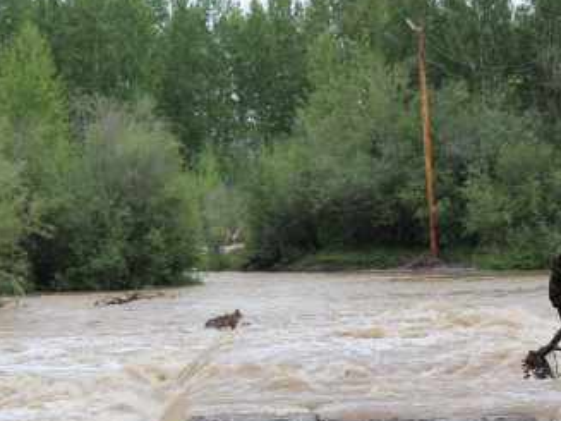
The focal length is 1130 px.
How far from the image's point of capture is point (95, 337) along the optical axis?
2167cm

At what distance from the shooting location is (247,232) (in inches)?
2106

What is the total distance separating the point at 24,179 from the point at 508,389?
27.0 metres

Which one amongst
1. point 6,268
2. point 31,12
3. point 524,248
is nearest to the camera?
point 6,268

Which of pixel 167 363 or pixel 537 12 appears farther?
pixel 537 12

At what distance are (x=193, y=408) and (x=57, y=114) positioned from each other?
46849 mm

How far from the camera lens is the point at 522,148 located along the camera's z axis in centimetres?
4508

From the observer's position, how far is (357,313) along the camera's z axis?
78.2ft

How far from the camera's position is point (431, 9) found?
2322 inches

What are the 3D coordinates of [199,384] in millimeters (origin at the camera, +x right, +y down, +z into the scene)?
(-1000, 2159, 14290)

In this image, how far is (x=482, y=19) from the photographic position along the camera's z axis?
56.9 meters

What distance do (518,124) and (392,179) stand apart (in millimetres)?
6005

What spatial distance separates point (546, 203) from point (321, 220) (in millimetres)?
11929

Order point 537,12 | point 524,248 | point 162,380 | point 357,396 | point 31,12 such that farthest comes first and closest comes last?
point 31,12, point 537,12, point 524,248, point 162,380, point 357,396

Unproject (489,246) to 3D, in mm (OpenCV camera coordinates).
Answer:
(8344, 1440, 44914)

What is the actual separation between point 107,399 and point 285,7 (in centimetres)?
6738

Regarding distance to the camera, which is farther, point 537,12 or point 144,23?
point 144,23

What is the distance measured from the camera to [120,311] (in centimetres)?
2818

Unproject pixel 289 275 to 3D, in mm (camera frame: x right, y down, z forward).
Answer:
(354, 2624, 45858)

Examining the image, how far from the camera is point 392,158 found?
1964 inches

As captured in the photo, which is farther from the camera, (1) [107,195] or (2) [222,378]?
(1) [107,195]

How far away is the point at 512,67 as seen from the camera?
56.5 m

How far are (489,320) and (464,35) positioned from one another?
38550 mm
